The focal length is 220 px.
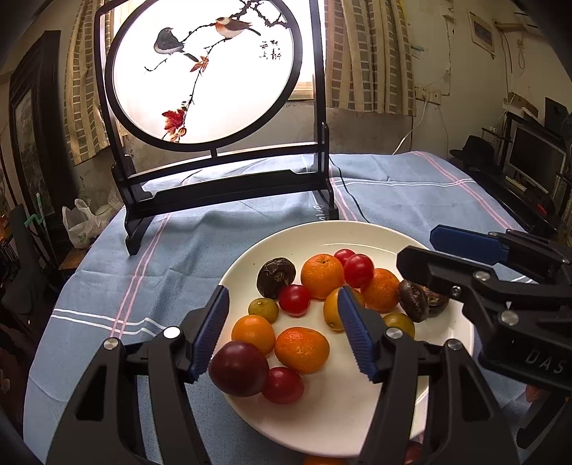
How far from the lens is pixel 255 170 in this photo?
0.494m

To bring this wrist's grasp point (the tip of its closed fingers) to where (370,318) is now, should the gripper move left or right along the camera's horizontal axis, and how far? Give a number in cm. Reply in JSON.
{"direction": "right", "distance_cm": 4.0}

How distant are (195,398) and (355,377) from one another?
0.462ft

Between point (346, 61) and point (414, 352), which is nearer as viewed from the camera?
point (414, 352)

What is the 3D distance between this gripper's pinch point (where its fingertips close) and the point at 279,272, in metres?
0.069

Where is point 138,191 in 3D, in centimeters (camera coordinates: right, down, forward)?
(-26.8, -8.2, 33.9)

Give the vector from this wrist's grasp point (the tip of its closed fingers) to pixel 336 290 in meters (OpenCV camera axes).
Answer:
(0.048, 0.014, 0.054)

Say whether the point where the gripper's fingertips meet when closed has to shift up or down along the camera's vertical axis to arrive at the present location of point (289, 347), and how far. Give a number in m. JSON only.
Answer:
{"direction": "down", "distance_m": 0.047}

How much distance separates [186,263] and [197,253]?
2.4 centimetres

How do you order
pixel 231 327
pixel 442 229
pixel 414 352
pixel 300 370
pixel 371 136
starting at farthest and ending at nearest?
pixel 371 136 → pixel 231 327 → pixel 300 370 → pixel 442 229 → pixel 414 352

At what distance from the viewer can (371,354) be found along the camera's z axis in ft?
0.231

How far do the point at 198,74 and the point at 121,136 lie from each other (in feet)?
3.126

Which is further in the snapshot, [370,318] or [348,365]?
[348,365]

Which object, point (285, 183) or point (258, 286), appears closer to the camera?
point (258, 286)

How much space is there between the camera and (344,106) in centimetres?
75.7

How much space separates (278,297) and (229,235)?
154 mm

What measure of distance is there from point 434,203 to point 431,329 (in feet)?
0.950

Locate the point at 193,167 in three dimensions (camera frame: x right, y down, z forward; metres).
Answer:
(-0.140, -0.106, 0.315)

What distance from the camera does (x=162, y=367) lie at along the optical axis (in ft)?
0.183

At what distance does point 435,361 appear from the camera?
0.060 m

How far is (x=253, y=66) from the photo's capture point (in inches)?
9.58

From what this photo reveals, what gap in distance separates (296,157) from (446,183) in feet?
1.275

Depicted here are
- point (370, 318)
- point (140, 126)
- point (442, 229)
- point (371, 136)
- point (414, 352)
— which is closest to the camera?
point (414, 352)

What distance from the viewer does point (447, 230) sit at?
0.119m

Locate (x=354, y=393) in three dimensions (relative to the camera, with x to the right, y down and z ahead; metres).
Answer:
(0.058, 0.128, 0.138)

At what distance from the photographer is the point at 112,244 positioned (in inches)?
12.44

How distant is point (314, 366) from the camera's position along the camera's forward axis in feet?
0.473
